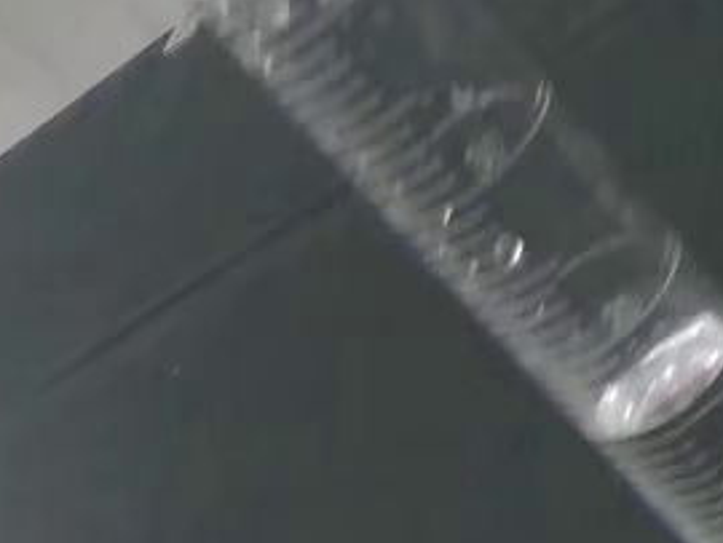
What's the distance from my viewpoint to the spot at pixel <681, 354>, in centimetres?
21.6
Do you think the spot at pixel <57, 14> or the spot at pixel <550, 223> is closer to the camera?
spot at pixel <550, 223>
How far is the spot at pixel <550, 223> from the spot at pixel <127, 335>, in centimetres?
37.6
What is the distance between the camera and the spot at pixel <127, 335>, in centimetres?
56.4
Say which is more distant from the camera: the spot at pixel <25, 161> or the spot at pixel <577, 303>.
spot at pixel <25, 161>
Please report the distance between the lens and the spot at pixel <301, 54>. Report lengths in centimetres.
19.4
